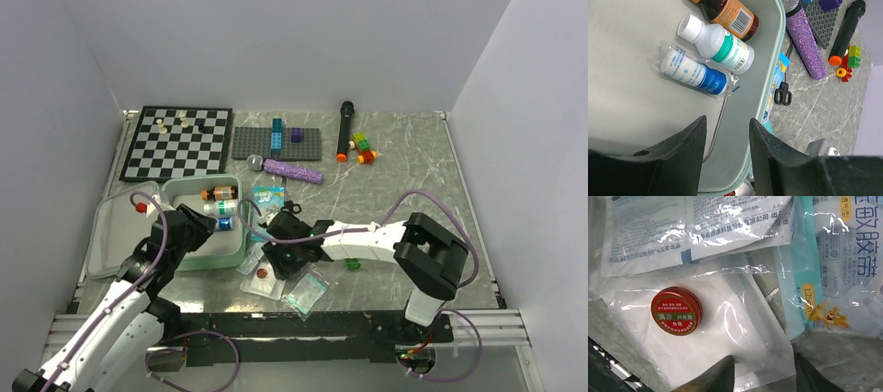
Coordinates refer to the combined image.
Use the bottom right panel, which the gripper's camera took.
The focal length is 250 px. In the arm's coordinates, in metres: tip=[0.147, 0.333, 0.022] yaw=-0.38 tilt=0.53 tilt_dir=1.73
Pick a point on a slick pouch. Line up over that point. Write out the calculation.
Slick pouch: at (724, 331)
Where the gripper would land: (764, 361)
Offset right in the image ~ -0.022 m
Offset up in the image ~ 0.019 m
Image right, in the arm's axes = (cos(yaw), sin(yaw)) = (cos(-0.38), sin(-0.38)) = (0.929, -0.371)
Image up, in the arm's axes = (-sin(yaw), cos(yaw)) = (0.371, 0.929)
Move = offset right * image right + offset up * image up = -0.022 * (0.929, -0.371) + 0.019 * (0.371, 0.929) = (-0.013, 0.026) m
Target = tip + move = (0.147, 0.333) + (-0.013, 0.026) = (0.134, 0.359) m
Length of the move = sqrt((-0.013)**2 + 0.026**2) = 0.029 m
Lined up before moving (within 0.02 m)? 0.029 >= 0.02, so no
